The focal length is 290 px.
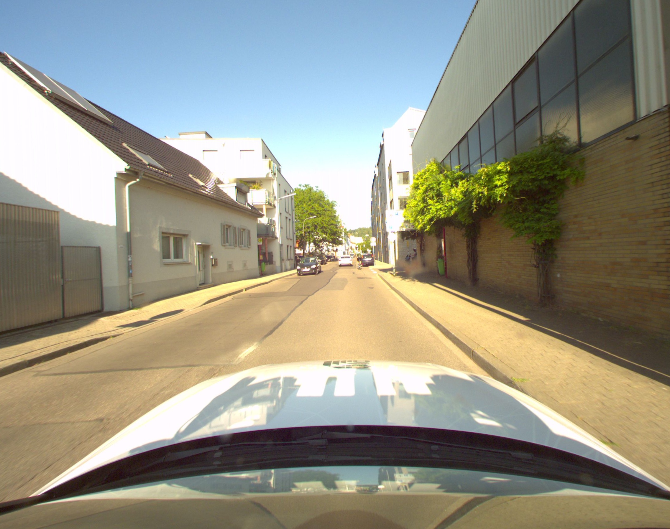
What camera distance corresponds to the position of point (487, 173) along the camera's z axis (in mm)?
6014

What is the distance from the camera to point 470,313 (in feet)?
20.6

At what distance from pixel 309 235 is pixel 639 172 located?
66.2 metres

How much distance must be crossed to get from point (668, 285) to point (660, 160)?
64.8 inches

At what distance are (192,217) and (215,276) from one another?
347 centimetres

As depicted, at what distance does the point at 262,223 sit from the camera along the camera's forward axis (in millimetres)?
27210

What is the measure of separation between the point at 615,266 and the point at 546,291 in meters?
1.78

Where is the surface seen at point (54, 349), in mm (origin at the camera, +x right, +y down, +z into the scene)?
(-5702, 1693, 6057)

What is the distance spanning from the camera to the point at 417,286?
37.1 feet

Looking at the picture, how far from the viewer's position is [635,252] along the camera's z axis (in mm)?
4086

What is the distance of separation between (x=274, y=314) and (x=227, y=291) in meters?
7.10

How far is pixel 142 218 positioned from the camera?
34.7ft

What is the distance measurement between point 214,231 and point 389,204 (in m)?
21.7

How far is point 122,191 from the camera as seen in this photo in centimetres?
972

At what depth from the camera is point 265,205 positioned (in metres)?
25.3

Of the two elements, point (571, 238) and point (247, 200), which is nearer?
point (571, 238)

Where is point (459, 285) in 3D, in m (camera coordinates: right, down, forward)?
(4.69, 0.77, 10.69)

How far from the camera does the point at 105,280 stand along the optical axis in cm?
946

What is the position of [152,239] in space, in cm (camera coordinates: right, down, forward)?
(-695, -95, 1101)

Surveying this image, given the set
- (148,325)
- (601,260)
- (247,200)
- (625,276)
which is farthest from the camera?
(247,200)

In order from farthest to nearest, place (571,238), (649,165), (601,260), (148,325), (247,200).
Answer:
1. (247,200)
2. (148,325)
3. (571,238)
4. (601,260)
5. (649,165)

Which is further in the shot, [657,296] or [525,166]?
[525,166]

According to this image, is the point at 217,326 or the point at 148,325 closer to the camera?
the point at 217,326
